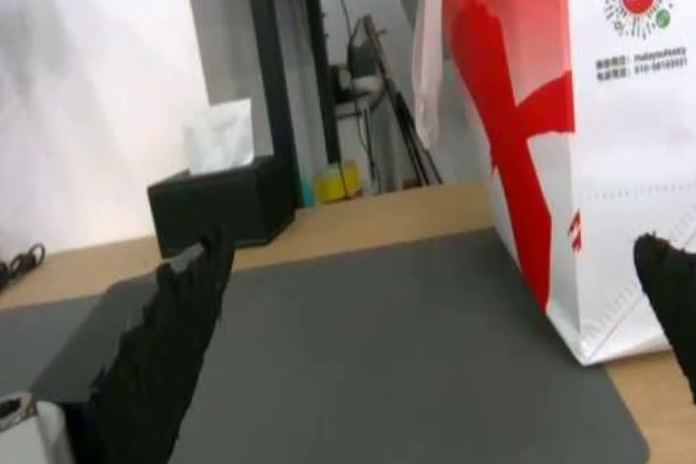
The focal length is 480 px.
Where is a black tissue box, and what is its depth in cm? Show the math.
Location: (243, 200)
Opposite edges: (154, 222), (293, 194)
Apparent size = √((293 - 154)² + (222 - 194)²) = 142 px
Real size ≈ 23.1 cm
Distance = focal length · real size / apparent size = 480 · 23.1 / 142 = 78.1 cm
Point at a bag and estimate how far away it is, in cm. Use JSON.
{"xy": [659, 45], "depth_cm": 31.4}
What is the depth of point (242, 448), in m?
0.361
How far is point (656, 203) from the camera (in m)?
0.331
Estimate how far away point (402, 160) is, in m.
3.366
